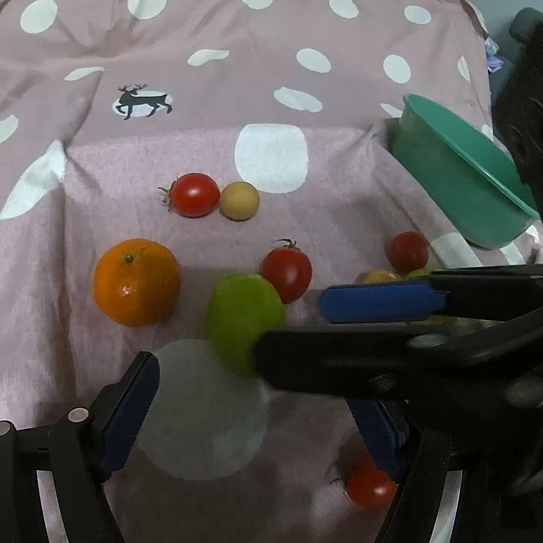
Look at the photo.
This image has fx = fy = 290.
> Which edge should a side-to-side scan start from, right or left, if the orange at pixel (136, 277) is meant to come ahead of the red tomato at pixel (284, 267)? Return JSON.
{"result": "left"}
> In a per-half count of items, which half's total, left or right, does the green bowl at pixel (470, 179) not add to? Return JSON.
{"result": "left"}
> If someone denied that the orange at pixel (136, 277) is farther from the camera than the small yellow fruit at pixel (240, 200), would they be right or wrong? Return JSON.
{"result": "right"}
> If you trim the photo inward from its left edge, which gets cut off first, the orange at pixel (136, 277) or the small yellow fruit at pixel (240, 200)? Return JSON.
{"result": "the orange"}
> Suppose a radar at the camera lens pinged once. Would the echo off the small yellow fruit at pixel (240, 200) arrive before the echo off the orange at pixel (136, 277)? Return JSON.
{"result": "no"}
